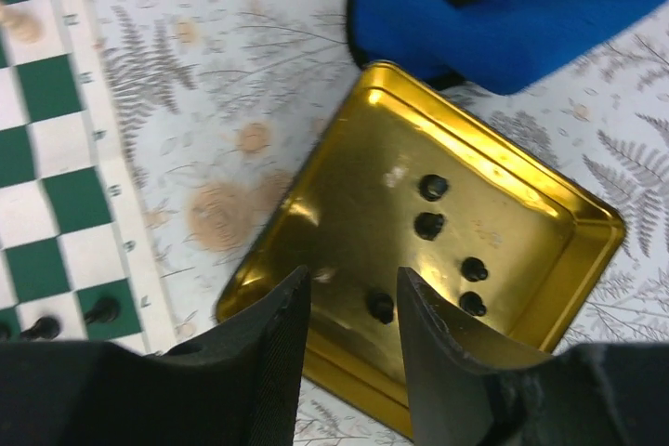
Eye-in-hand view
1. How far apart are the fingertips and the gold tin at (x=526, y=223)? A rough figure will do.
17 cm
2. What forward distance along the tool axis separates the fingertips from the board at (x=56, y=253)? A rough figure will do.
7 cm
3. Should the hand be moved left or right to match up with the board?
Left
4. Looking down the gripper's axis, how far ahead of the tips is the blue cloth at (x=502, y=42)? A rough figure will do.
10 cm
5. Find the distance between the black pawn at (x=105, y=310) and the camera. A rough figure will do.
25 cm
